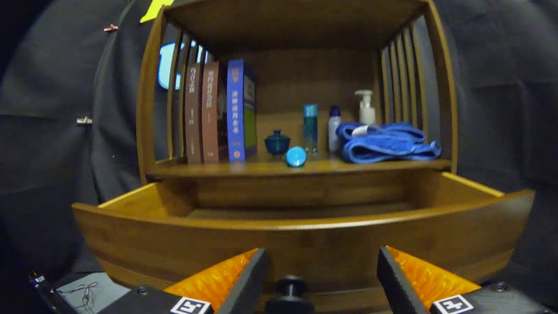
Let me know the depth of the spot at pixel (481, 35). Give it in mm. 518 mm.
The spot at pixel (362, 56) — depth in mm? 629 mm.
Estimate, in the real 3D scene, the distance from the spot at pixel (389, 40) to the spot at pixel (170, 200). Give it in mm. 714 mm.
